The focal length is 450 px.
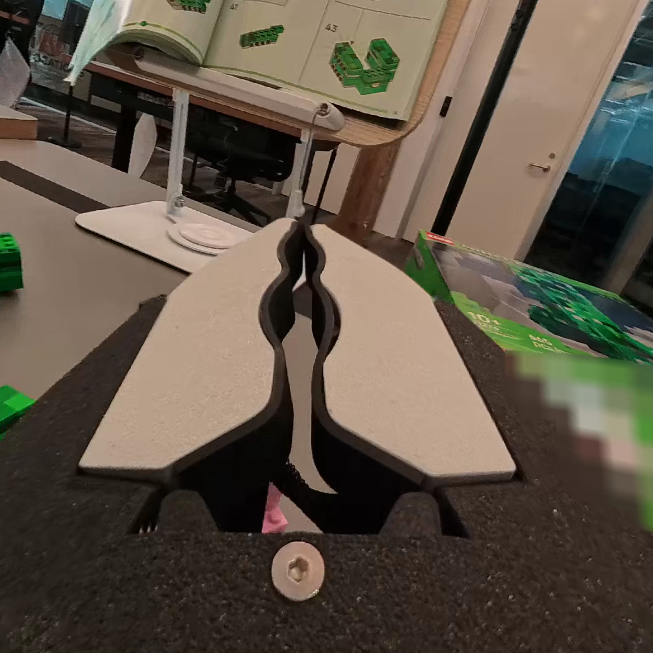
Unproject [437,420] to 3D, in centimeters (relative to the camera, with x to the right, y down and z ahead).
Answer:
(1.7, 1.4, 7.4)

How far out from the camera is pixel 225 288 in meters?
0.096

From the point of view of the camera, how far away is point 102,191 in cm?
52.1

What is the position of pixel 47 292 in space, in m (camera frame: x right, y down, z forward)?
(-0.193, -0.026, 0.299)

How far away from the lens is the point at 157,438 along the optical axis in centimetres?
6.9

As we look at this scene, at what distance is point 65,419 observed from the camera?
71 millimetres

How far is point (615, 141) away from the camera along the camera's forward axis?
325.2 cm

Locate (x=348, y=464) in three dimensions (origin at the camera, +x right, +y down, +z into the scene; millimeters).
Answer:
(3, 20, 74)

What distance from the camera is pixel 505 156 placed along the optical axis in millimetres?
3371

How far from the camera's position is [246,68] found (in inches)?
14.17

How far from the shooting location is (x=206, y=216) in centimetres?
53.8

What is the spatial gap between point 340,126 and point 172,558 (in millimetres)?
370

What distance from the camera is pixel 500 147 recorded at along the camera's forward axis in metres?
3.353
